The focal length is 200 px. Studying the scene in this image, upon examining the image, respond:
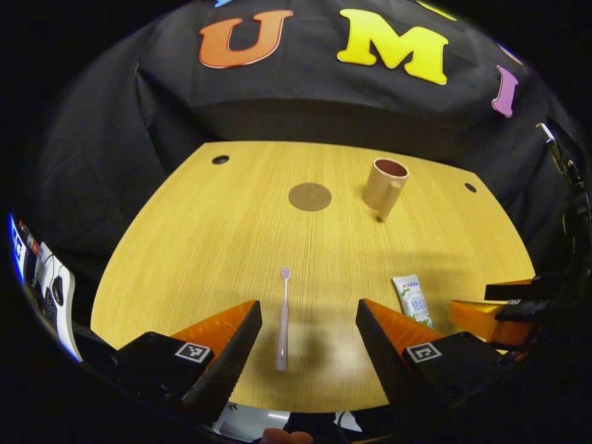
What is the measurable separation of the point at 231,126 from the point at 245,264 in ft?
1.618

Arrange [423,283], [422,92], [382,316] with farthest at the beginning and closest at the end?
[422,92], [423,283], [382,316]

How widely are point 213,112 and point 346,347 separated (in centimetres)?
69.9

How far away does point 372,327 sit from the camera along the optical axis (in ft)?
0.327

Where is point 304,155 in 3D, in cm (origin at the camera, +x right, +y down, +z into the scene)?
(2.0, -20.3, 49.9)

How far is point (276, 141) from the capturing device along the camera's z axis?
0.565 metres

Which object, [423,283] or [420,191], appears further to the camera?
[420,191]

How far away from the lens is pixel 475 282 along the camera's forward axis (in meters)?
0.223

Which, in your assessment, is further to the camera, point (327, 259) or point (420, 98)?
point (420, 98)

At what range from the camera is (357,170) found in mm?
451

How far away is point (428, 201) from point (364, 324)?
0.389 m

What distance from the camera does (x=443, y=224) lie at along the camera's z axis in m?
0.322

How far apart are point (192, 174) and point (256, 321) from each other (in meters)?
0.459

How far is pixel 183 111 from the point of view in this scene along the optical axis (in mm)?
456

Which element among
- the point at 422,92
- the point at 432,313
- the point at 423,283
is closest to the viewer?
the point at 432,313

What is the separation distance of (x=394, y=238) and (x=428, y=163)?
0.425 m

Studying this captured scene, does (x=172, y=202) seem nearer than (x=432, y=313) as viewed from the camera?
No

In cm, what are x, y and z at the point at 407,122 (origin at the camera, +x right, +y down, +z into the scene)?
(32.7, -34.7, 44.8)

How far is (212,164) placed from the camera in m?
0.471

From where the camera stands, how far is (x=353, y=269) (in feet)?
0.866

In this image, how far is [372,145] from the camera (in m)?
0.536

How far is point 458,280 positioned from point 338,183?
32.9 cm

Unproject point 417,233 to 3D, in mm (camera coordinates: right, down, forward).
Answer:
(222, 24, 308)
